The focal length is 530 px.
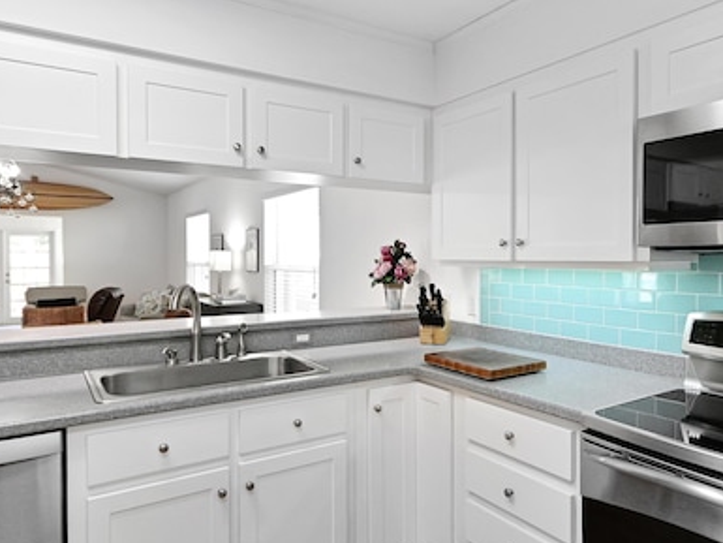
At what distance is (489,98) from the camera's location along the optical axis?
233 centimetres

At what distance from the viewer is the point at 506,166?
87.5 inches

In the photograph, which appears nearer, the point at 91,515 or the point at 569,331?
the point at 91,515

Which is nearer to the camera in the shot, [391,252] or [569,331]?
[569,331]

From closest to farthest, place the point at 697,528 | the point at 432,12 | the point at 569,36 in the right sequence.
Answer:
the point at 697,528, the point at 569,36, the point at 432,12

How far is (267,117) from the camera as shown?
7.63 ft

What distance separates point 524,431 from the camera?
172 cm

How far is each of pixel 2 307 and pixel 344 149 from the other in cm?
731

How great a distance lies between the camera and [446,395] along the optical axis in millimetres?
2082

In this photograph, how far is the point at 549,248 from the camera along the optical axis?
2021 millimetres

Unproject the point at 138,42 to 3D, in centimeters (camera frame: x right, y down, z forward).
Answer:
(-82, -86, 208)

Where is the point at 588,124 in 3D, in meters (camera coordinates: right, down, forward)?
(0.83, -0.53, 1.86)

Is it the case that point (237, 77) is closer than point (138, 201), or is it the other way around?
point (237, 77)

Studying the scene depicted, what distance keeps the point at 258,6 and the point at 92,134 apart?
86 cm

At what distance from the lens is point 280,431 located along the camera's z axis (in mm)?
1958

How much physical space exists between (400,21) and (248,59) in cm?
74

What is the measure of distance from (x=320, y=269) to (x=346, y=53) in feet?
6.96

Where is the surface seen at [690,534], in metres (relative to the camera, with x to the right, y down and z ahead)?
(0.80, 0.63, 1.23)

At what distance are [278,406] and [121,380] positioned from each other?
0.68 metres

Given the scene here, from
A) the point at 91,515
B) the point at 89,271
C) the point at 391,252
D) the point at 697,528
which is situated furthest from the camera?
the point at 89,271

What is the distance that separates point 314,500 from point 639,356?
1.35m

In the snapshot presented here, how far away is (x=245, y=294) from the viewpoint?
21.8 ft

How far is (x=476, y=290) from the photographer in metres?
2.81
